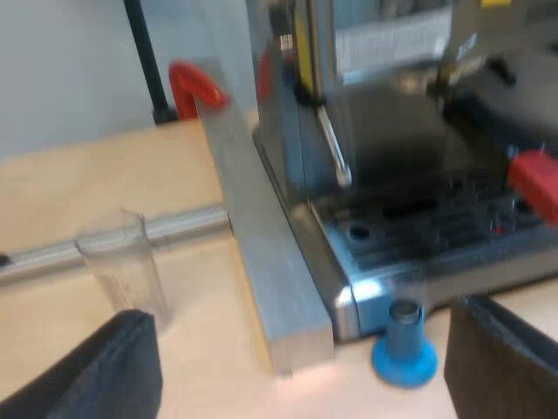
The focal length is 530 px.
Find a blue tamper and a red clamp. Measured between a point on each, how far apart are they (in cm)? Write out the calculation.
Blue tamper: pixel (404, 345), depth ≈ 38.1 cm
Red clamp: pixel (196, 87), depth ≈ 70.4 cm
Difference in the image plane ≈ 33.6 cm
Depth difference = 70.4 - 38.1 = 32.3 cm
Straight-line distance = sqrt(difference in the image plane^2 + depth difference^2) = sqrt(33.6^2 + 32.3^2) = 46.6 cm
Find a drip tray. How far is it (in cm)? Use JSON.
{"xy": [427, 227], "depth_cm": 45.5}
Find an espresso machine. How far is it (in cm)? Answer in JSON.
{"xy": [384, 157], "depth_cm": 48.9}
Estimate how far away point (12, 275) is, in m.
0.528
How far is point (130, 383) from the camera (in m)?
0.101
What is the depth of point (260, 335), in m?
0.454
